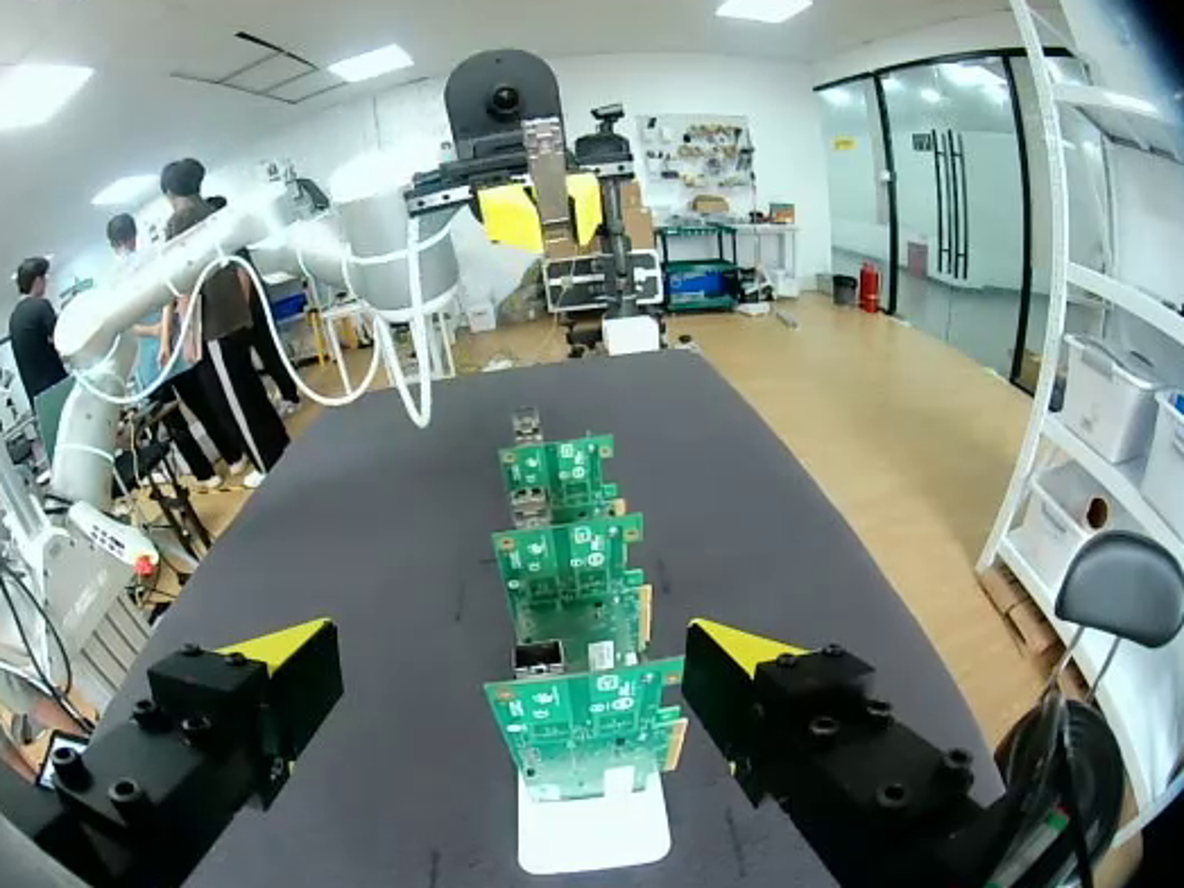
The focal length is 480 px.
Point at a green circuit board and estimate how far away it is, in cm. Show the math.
Pixel: (555, 485)
Endpoints: (508, 487), (602, 476)
Span in the image = sqrt((602 - 508)^2 + (487 - 476)^2) = 95 px
True span: about 5.5 cm
Depth = focal length * true span / span in the image = 480 * 5.5 / 95 = 27.8 cm
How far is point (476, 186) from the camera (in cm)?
23.6
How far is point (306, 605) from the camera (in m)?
0.38
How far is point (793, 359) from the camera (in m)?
2.55
